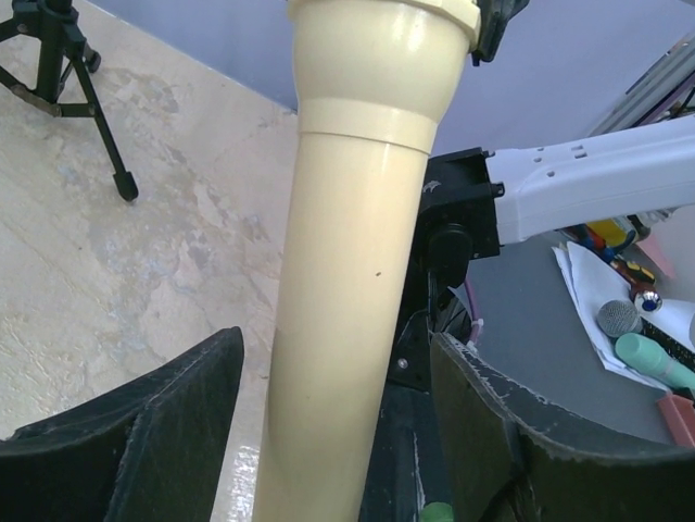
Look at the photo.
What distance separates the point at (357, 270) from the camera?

4.6 inches

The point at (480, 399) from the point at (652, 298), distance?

30.1 inches

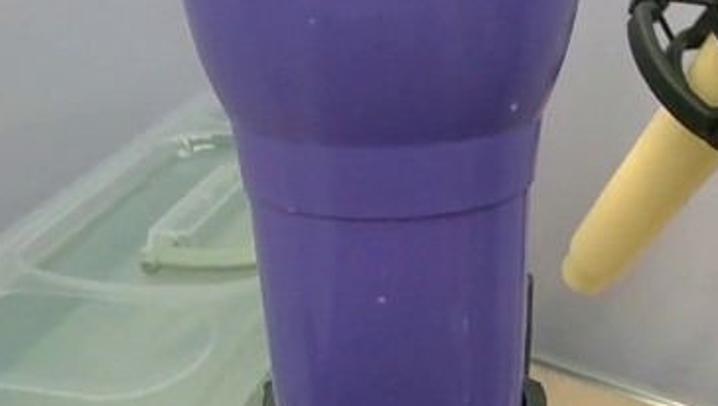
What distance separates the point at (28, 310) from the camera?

15.0 inches

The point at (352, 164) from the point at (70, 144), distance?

20.6 inches

